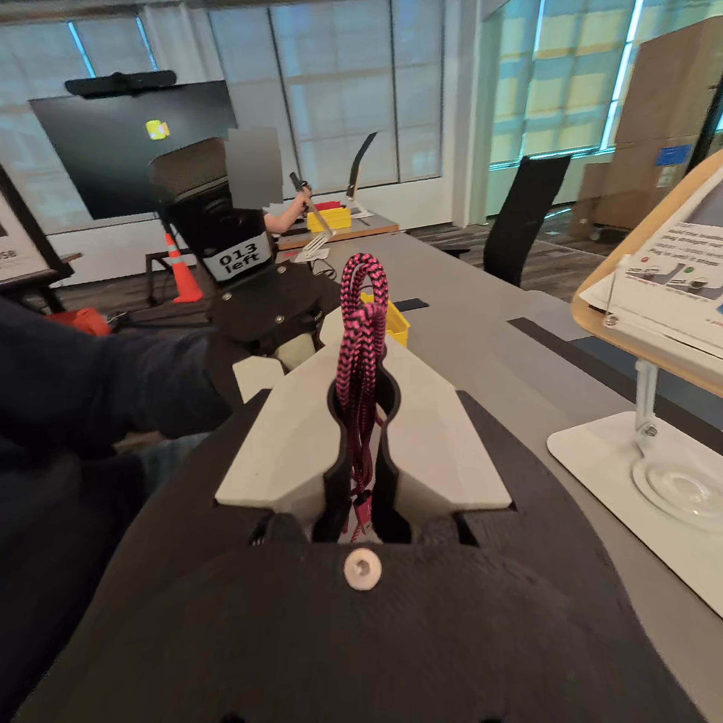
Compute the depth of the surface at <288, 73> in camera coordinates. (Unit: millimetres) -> 4001mm
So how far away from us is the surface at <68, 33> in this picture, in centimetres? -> 330.0cm
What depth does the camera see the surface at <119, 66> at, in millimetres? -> 3506mm
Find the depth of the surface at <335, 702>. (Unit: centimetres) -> 3.7cm
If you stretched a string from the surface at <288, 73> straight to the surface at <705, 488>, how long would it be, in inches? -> 218.3in
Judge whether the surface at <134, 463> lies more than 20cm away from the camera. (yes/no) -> yes
